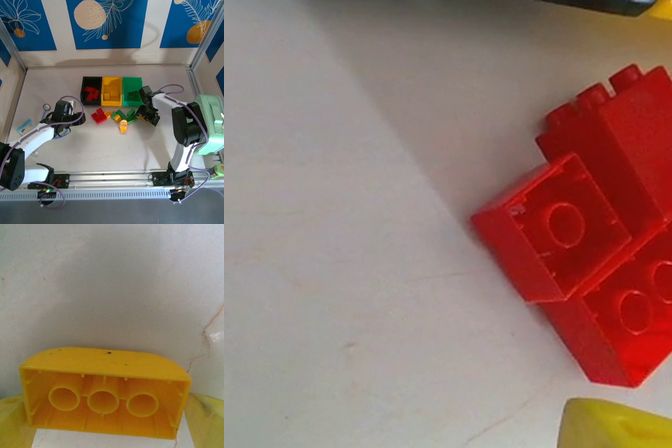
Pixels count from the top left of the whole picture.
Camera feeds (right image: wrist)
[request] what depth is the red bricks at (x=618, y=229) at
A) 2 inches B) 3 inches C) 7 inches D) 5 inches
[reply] C) 7 inches
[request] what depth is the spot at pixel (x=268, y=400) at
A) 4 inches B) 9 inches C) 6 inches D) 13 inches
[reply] C) 6 inches
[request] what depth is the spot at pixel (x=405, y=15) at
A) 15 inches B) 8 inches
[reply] B) 8 inches
